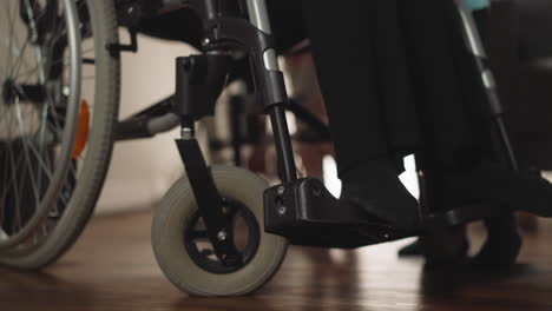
between the black shoe @ column 381, row 196 and the surface at column 2, row 177 which is further from camera
Answer: surface at column 2, row 177
how far away is the surface at column 440, row 256 from the camera in this shot
Measure in metres.
Answer: 1.72
Camera-to-orange reflector @ column 81, row 130 range? Measure in metres.
Answer: 1.67
What's the straight distance from the orange reflector @ column 81, row 130 over to the surface at column 150, row 1? Measure in metres.
Answer: 0.25
In this picture, how far from the camera is the wheelchair front caster wheel @ column 197, row 247? Measure in metres.
Answer: 1.52
Okay, the surface at column 150, row 1 versus the surface at column 346, row 105: which one's closer to the camera?
Answer: surface at column 346, row 105
